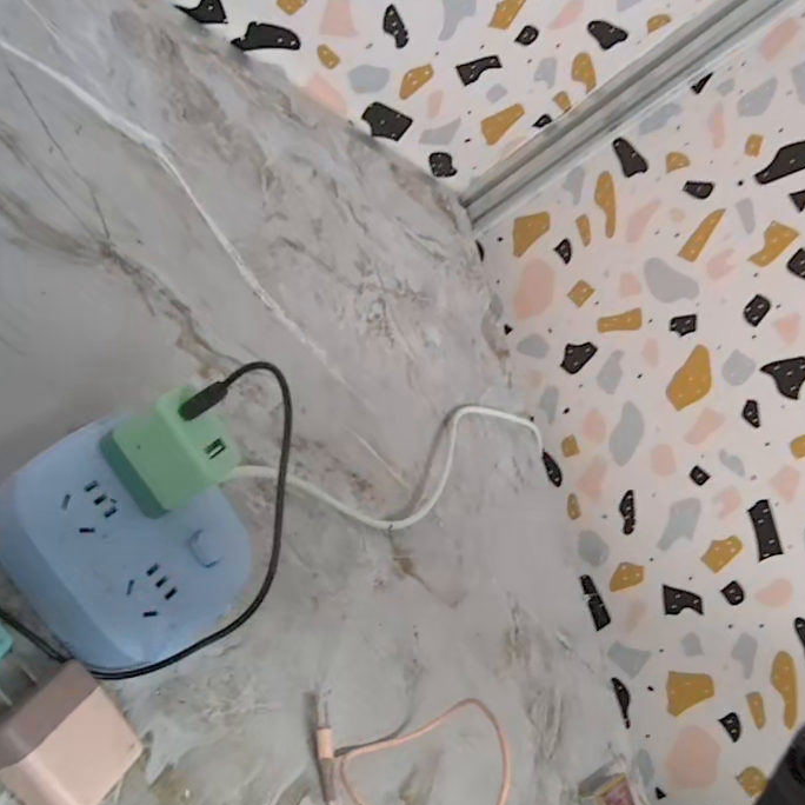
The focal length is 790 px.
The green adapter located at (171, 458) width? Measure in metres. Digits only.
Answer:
0.050
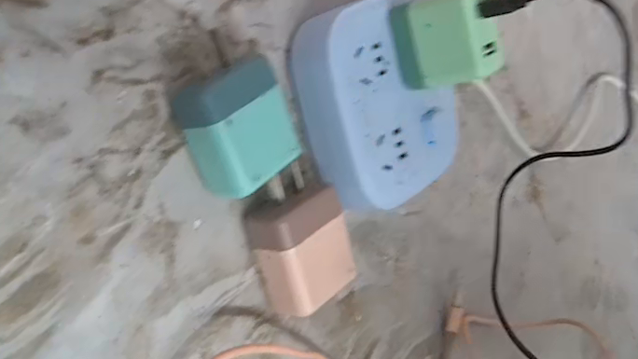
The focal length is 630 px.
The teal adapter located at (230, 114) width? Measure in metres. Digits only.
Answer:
0.044
